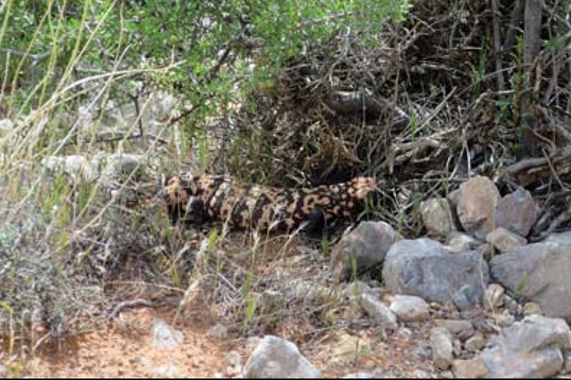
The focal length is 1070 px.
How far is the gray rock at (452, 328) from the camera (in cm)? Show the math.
Endpoints: (435, 325), (474, 327)
True size ~ 13.4 cm
Size in the image = sqrt((474 - 435)**2 + (327 - 325)**2) = 39 px
Depth = focal length * true size / size in the image = 1070 * 13.4 / 39 = 367.6 cm
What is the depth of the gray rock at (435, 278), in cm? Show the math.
Endpoints: (384, 258), (488, 284)
True size ~ 40.1 cm
Size in the image = sqrt((488 - 384)**2 + (284 - 258)**2) = 107 px
Depth = focal length * true size / size in the image = 1070 * 40.1 / 107 = 401.0 cm
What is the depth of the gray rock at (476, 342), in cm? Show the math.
Endpoints: (464, 349), (484, 337)
True size ~ 7.7 cm
Size in the image = sqrt((484 - 464)**2 + (349 - 337)**2) = 23 px
Depth = focal length * true size / size in the image = 1070 * 7.7 / 23 = 358.2 cm
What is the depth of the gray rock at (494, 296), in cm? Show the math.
Endpoints: (493, 283), (493, 309)
True size ~ 9.5 cm
Size in the image = 309 - 283 = 26 px
Depth = focal length * true size / size in the image = 1070 * 9.5 / 26 = 391.0 cm
